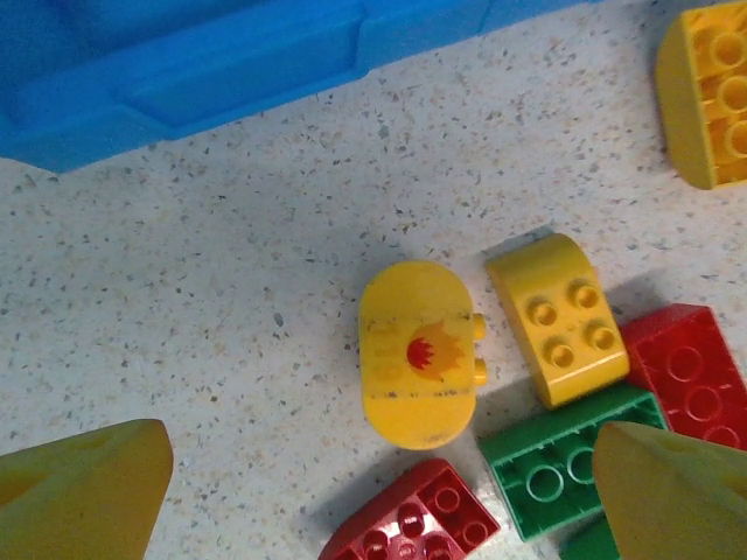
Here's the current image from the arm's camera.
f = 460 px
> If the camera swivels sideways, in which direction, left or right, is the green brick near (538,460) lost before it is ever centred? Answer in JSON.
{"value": "left"}
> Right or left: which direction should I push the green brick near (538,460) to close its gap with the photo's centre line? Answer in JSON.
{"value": "left"}
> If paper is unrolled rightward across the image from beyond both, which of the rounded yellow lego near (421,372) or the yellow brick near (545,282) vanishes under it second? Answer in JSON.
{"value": "the yellow brick"}
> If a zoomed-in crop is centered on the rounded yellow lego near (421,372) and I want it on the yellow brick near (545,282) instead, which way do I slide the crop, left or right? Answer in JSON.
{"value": "right"}
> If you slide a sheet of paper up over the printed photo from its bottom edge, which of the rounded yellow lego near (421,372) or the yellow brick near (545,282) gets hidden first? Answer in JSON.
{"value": "the rounded yellow lego"}
